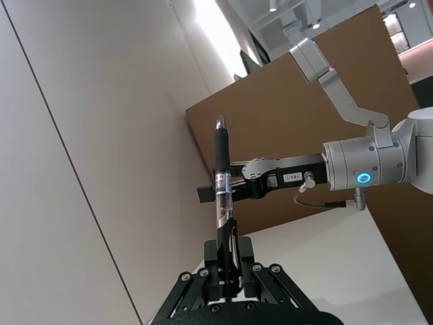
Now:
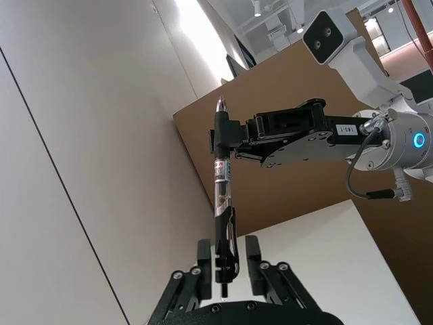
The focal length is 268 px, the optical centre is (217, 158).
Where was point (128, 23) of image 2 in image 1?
[143, 18]
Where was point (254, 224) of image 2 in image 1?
[263, 222]
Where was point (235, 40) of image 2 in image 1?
[249, 36]
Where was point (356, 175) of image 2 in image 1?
hidden
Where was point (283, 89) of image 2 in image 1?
[298, 88]
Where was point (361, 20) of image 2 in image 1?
[380, 16]
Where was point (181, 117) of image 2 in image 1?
[194, 113]
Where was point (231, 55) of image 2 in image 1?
[245, 50]
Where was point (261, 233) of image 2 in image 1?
[271, 232]
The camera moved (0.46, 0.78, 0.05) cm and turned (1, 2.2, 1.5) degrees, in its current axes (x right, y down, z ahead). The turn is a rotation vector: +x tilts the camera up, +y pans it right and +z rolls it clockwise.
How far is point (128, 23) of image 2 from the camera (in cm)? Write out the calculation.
In image 1: (143, 18)
Lens distortion: small
Without the rotation = (143, 18) rotated by (-1, -2.2, -1.5) degrees = (129, 24)
Parallax in x = 129 - 128 = 1 px, too small to triangulate
Depth ≈ 106.9 cm
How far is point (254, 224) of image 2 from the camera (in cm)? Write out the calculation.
In image 1: (263, 222)
Lens distortion: small
Without the rotation = (263, 222) rotated by (-1, -2.2, -1.5) degrees = (254, 225)
Parallax in y = 225 - 224 = 1 px, too small to triangulate
Depth ≈ 99.4 cm
